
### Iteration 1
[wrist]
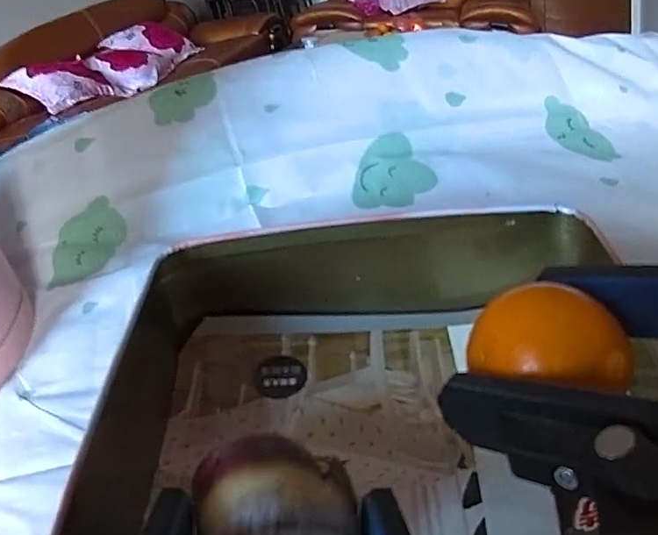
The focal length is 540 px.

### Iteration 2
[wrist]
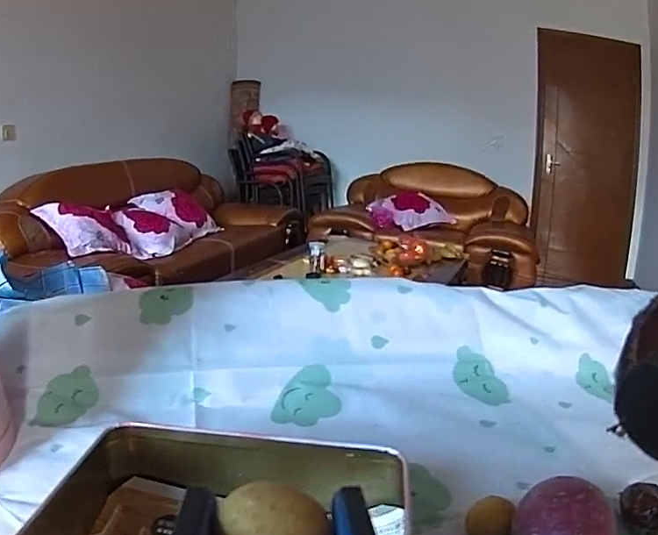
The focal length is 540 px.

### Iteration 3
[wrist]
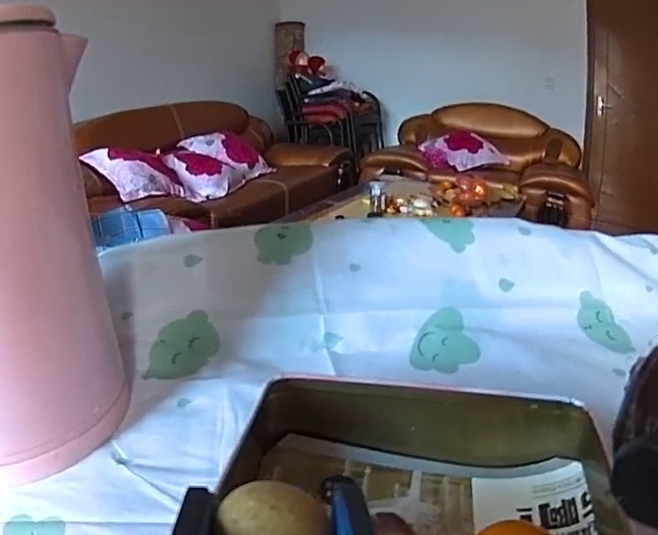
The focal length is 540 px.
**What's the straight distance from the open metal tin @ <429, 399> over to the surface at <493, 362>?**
0.126 metres

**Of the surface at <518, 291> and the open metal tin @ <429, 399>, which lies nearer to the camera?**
The open metal tin @ <429, 399>

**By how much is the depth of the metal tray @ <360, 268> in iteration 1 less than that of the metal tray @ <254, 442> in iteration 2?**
0.054 metres

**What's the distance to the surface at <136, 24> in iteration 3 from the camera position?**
3.000 metres

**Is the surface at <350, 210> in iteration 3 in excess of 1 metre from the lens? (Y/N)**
Y

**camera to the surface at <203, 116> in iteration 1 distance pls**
0.315 metres

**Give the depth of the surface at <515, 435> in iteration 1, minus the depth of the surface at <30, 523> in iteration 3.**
-0.097 metres

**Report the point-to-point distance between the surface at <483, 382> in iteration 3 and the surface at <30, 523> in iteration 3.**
0.269 metres

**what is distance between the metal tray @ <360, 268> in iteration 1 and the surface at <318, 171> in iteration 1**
0.131 metres

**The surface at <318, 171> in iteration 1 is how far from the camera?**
0.306 metres

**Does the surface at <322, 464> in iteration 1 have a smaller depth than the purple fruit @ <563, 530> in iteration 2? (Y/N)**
Y

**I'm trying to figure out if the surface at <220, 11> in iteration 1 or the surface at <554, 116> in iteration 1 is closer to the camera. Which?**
The surface at <554, 116> in iteration 1

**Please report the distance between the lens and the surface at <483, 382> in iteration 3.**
0.321 metres

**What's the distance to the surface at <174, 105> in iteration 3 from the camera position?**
3.134 metres

